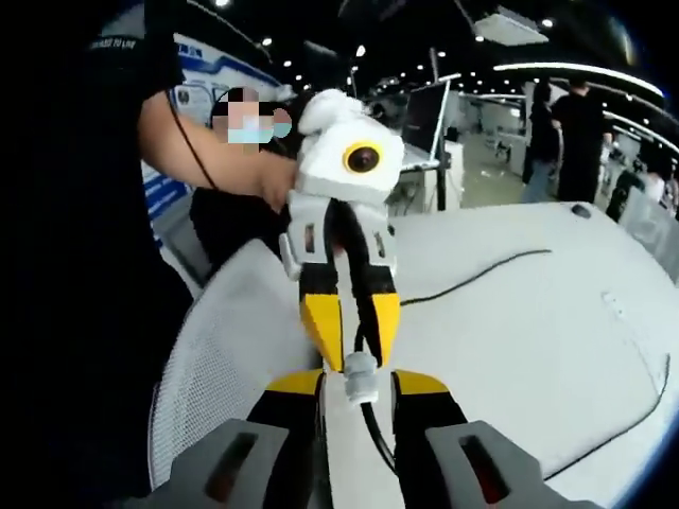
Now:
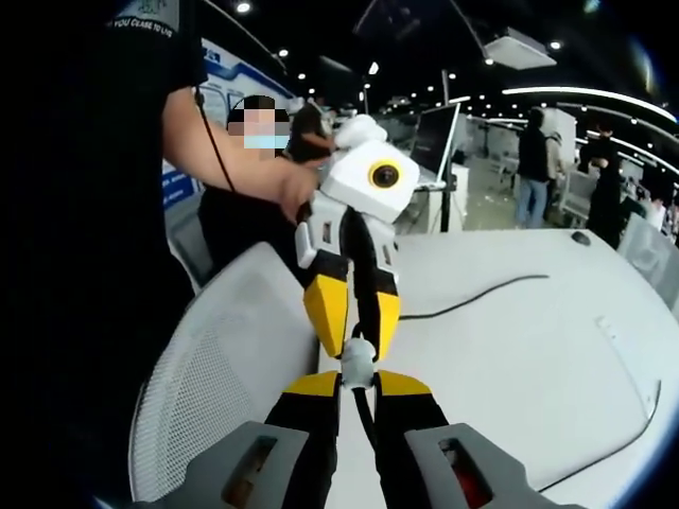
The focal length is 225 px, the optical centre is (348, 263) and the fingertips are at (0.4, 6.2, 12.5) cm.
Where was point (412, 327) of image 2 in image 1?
[413, 311]
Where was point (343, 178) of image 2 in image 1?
[316, 170]
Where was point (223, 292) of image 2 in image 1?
[220, 294]
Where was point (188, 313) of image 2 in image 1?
[188, 319]
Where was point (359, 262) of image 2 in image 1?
[352, 255]
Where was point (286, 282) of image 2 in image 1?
[282, 276]
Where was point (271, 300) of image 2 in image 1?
[267, 296]
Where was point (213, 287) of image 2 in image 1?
[210, 291]
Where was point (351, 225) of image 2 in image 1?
[338, 217]
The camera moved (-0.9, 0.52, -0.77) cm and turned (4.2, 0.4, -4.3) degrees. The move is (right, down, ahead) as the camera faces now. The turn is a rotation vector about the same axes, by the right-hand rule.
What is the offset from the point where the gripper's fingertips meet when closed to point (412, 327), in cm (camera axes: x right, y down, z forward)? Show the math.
Same point in image 1: (413, 311)
Lens distortion: small
Without the rotation = (413, 311) rotated by (-4.2, -0.4, 4.3) degrees = (408, 333)
Disparity in y = 333 - 327 = 6 px, too small to triangulate
Estimated depth: about 34.8 cm
Right of the camera: about 10.4 cm
Down from the camera: about 10.4 cm
From the fingertips = (right, down, depth) - fingertips = (10.4, 10.4, 34.8) - (0.4, 6.2, 12.5) = (10.0, 4.2, 22.3) cm
Would the fingertips close on that exact spot? no
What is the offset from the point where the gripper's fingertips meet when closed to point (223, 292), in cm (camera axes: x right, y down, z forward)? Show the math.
Same point in image 1: (220, 294)
Lens distortion: too large to triangulate
Estimated depth: about 25.4 cm
Right of the camera: about -16.0 cm
Down from the camera: about 3.6 cm
From the fingertips = (right, down, depth) - fingertips = (-16.0, 3.6, 25.4) - (0.4, 6.2, 12.5) = (-16.4, -2.6, 12.9) cm
Would the fingertips close on that exact spot? no
